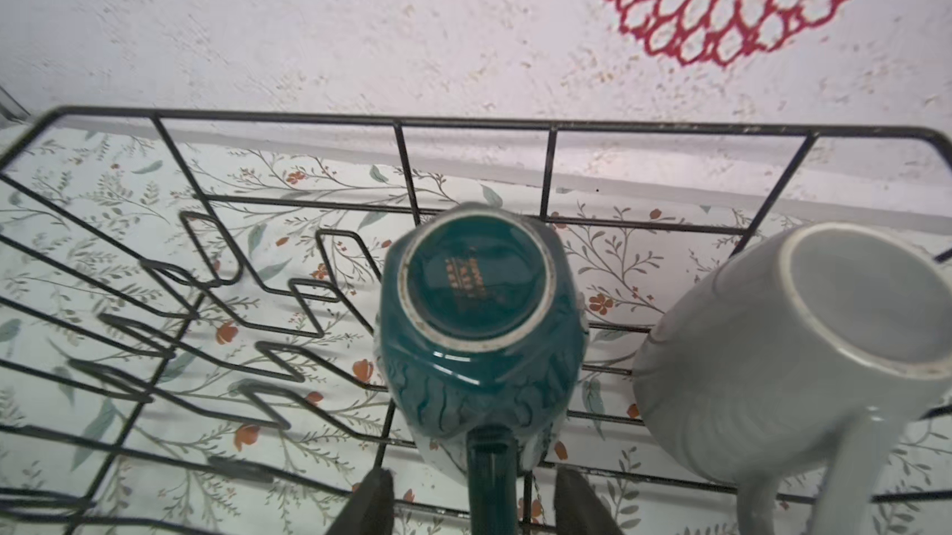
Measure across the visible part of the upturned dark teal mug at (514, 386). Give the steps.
Actual size ≈ 5.6 cm
Edge pixels: (409, 429), (583, 359)
Size in the image = √((583 - 409)² + (429 - 359)²) = 188 px
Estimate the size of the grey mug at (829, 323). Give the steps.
Actual size ≈ 10.6 cm
Edge pixels: (724, 482), (889, 235)
Size in the image = √((889 - 724)² + (482 - 235)²) = 297 px
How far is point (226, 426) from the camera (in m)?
0.23
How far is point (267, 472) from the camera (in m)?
0.22
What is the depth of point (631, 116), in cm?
31.2
